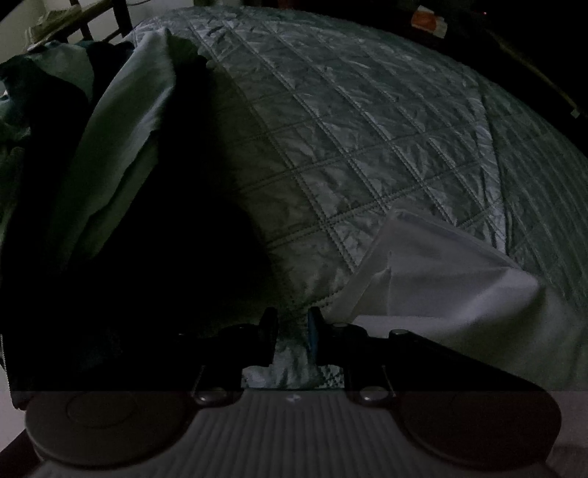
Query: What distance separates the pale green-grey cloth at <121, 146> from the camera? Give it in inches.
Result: 5.8
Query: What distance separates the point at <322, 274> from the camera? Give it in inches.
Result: 7.3
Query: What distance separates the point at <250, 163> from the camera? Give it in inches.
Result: 8.6
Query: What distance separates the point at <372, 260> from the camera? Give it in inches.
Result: 7.6
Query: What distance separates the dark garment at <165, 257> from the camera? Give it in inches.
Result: 6.7
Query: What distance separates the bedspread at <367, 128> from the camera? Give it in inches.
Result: 9.5
